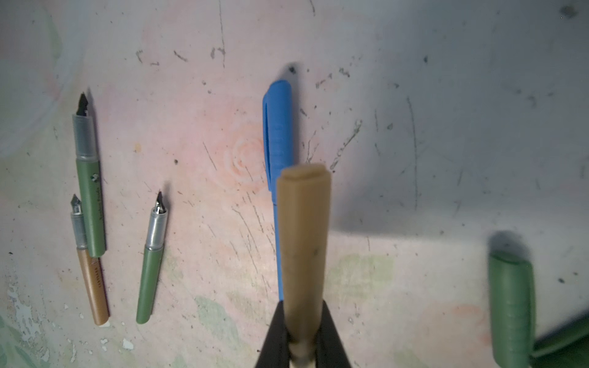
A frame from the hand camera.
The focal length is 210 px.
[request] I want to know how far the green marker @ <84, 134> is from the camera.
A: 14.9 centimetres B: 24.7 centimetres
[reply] A
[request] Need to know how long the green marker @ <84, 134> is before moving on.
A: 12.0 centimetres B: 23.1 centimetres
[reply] A
